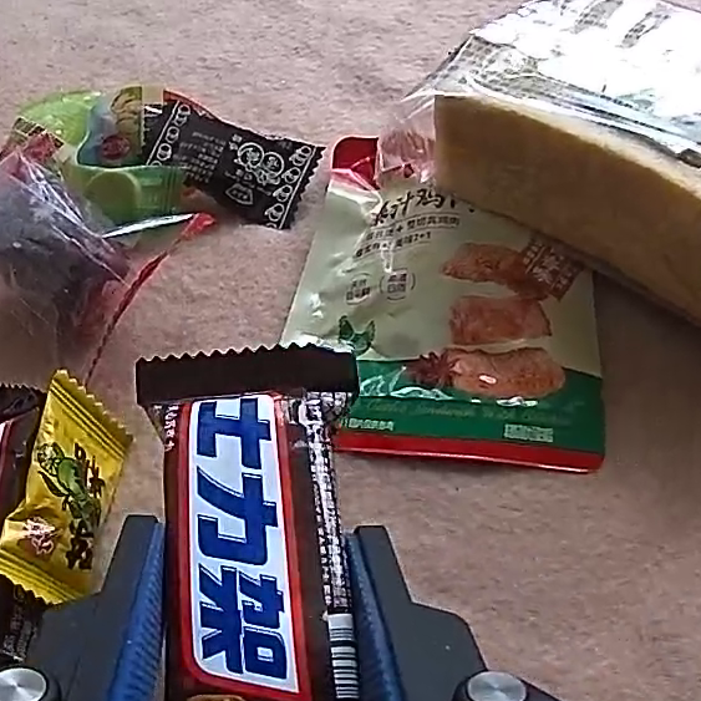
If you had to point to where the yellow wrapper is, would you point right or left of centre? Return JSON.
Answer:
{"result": "left"}
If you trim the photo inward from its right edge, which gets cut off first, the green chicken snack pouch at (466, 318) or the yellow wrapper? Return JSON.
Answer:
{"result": "the green chicken snack pouch"}
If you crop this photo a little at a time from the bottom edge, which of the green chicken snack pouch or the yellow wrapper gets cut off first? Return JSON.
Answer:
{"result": "the yellow wrapper"}
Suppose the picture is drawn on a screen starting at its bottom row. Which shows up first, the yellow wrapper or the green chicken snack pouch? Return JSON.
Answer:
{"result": "the yellow wrapper"}
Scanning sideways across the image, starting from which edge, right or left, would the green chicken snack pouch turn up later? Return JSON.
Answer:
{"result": "left"}
